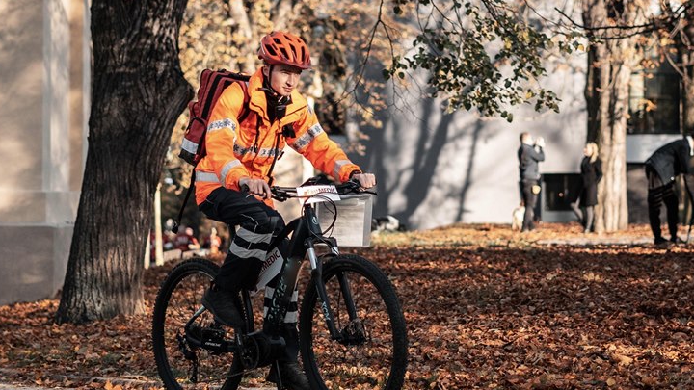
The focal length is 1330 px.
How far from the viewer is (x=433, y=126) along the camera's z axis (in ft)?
123

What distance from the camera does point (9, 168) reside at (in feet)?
53.9

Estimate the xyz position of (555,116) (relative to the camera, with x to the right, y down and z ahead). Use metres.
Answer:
(5.94, -2.25, 37.91)

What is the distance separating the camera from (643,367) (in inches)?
319

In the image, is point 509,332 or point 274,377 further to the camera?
point 509,332

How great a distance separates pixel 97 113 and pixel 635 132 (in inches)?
1199

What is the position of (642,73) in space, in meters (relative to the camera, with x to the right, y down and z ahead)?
(8.00, -3.29, 36.08)

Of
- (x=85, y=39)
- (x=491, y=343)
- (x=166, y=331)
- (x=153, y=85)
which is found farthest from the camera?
(x=85, y=39)

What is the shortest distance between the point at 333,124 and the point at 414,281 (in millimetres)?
23255

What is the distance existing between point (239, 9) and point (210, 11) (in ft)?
15.1

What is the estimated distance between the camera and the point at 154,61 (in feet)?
39.2

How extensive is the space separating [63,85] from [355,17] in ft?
51.5

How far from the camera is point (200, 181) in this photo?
684 cm

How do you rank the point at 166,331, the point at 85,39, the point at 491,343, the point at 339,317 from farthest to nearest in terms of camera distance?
the point at 85,39 → the point at 491,343 → the point at 166,331 → the point at 339,317

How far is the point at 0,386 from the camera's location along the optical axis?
8.97 m

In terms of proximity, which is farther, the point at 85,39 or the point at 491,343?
the point at 85,39

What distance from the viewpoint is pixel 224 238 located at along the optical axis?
2924cm

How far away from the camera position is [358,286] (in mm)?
6340

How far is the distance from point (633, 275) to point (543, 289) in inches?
60.8

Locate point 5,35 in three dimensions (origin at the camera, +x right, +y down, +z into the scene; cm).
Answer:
(-421, -197, 1640)

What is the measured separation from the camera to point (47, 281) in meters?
15.8

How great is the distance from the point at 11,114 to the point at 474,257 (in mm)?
6086

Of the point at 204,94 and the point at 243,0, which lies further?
the point at 243,0
